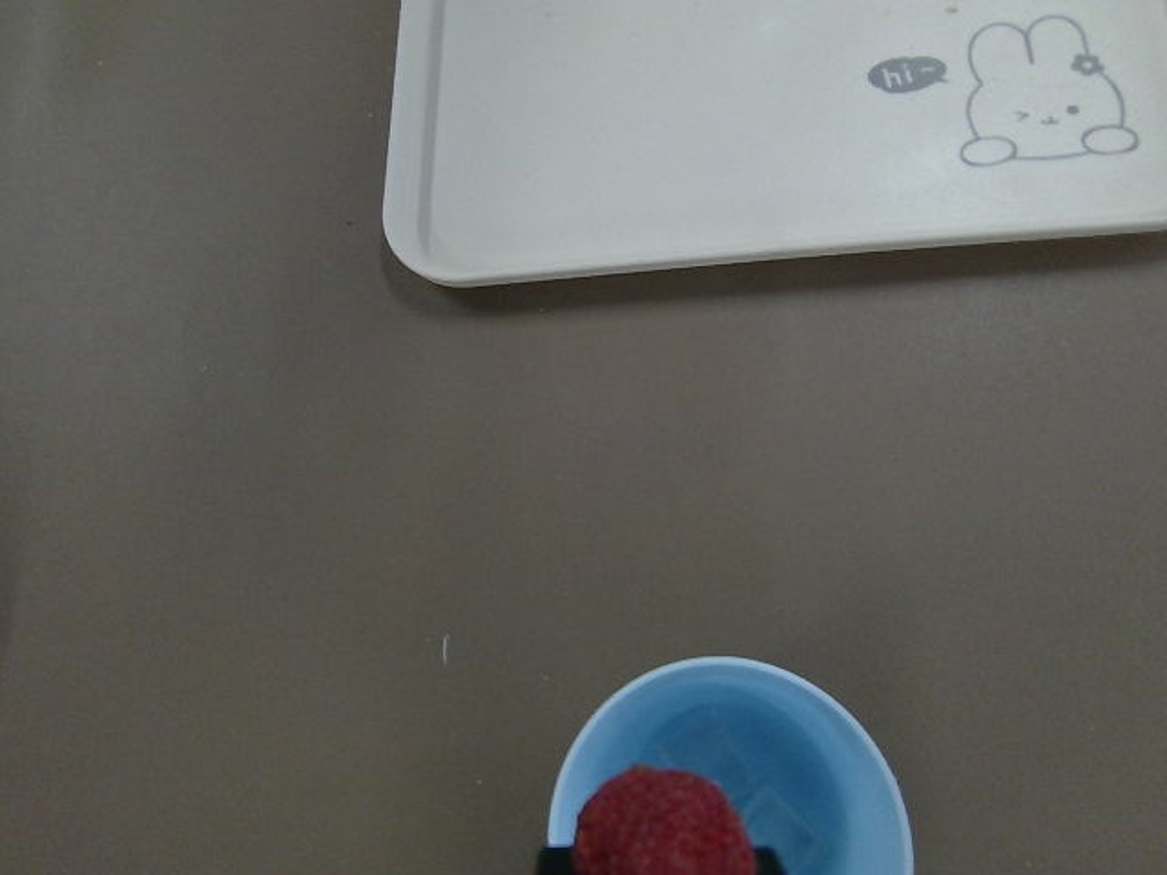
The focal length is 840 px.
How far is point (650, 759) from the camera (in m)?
0.23
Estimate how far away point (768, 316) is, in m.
0.30
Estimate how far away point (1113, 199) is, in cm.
29.2
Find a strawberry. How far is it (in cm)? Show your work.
Pixel: (660, 824)
Opposite edges: (578, 820), (741, 820)
Span in pixels = 741 − 578 = 163 px
True span ≈ 2.6 cm
Depth = focal length × true span ÷ span in pixels = 840 × 2.6 ÷ 163 = 13.4 cm
